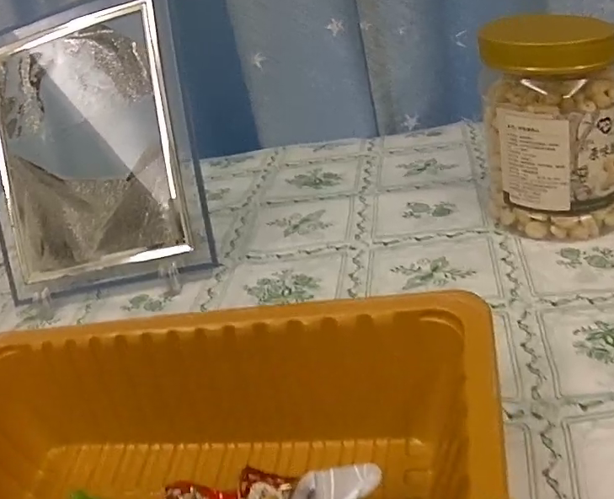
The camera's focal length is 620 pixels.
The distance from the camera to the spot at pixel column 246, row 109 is sixty-eight centimetres.
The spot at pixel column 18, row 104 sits forty-five centimetres from the camera.
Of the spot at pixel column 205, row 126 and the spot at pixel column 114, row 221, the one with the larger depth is the spot at pixel column 205, row 126.
